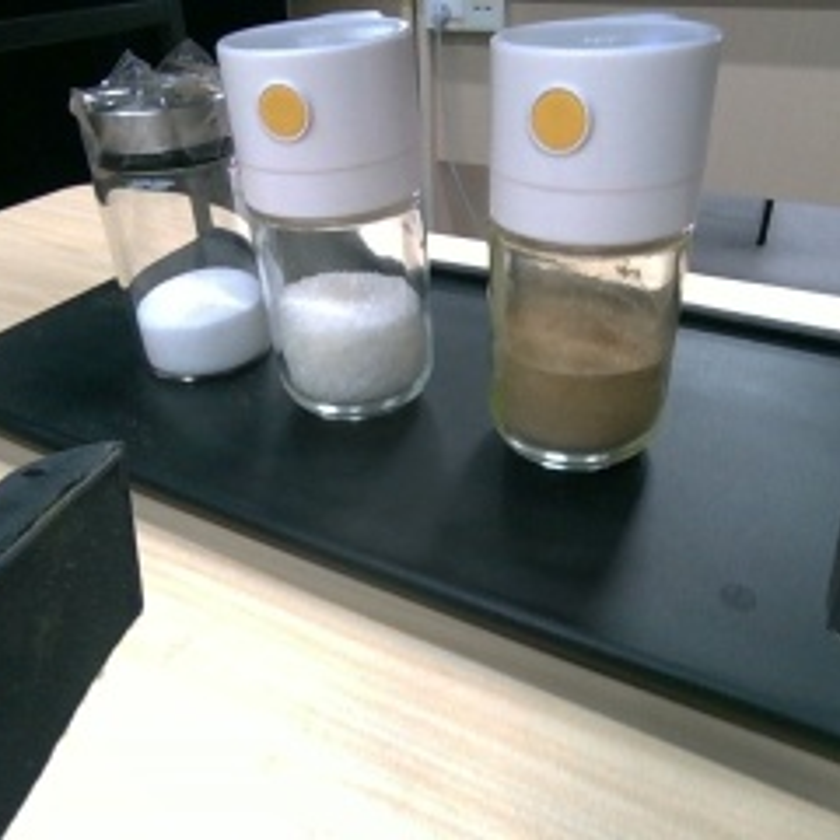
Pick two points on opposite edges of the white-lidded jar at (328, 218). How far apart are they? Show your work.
True span: about 5.3 cm
Edge pixels: (254, 231), (417, 204)
Span in the image = sqrt((417 - 254)^2 + (231 - 204)^2) = 165 px
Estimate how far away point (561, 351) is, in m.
0.224
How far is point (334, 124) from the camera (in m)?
0.217
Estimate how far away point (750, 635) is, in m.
0.197
